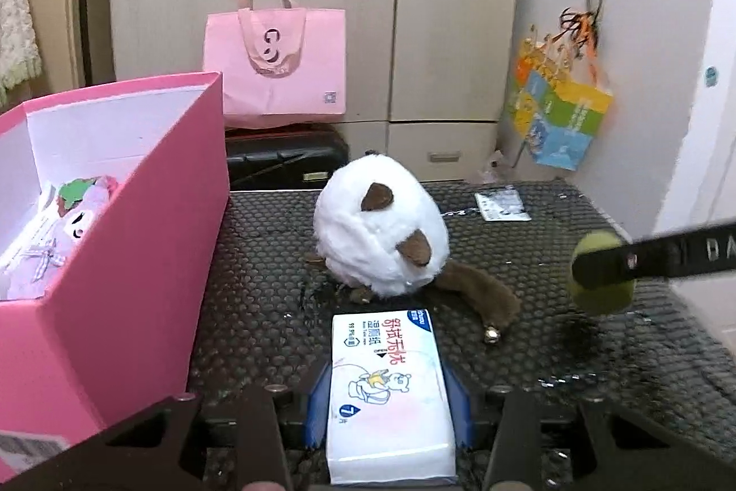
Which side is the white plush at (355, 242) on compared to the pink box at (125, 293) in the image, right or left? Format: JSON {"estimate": "right"}
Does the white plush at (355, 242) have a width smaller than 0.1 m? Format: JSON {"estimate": true}
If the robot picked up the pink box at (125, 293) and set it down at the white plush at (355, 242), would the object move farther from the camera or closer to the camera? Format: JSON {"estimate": "farther"}
